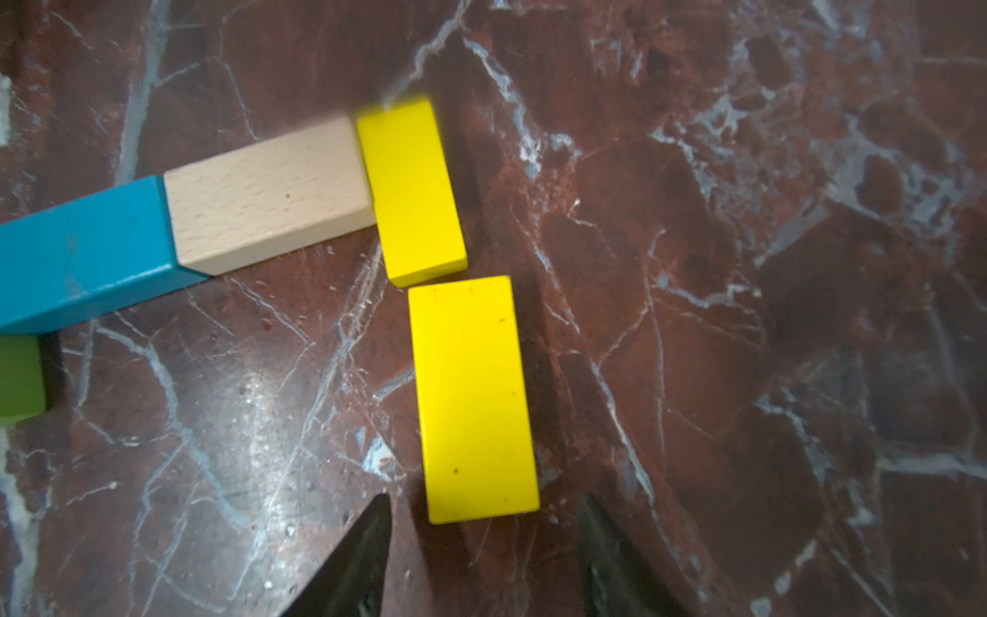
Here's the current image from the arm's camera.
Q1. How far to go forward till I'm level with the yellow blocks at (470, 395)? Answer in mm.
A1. Close to 13 mm.

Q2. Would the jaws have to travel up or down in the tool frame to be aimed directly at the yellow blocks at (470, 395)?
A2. Move up.

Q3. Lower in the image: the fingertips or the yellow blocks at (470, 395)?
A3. The fingertips are lower in the image.

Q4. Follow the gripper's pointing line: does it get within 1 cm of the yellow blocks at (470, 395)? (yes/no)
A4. no

